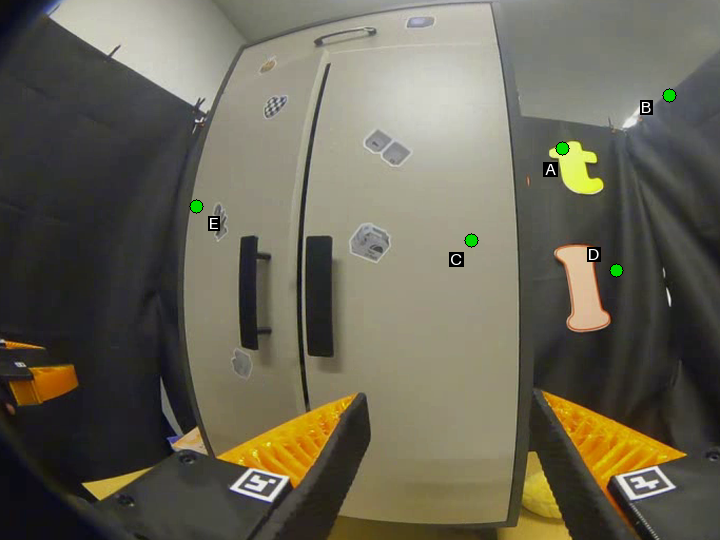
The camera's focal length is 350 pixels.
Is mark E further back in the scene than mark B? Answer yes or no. no
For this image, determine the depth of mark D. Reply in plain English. Somewhere near 0.855 metres.
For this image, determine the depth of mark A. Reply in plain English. 1.039 metres.
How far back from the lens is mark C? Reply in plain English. I'd estimate 0.318 metres.
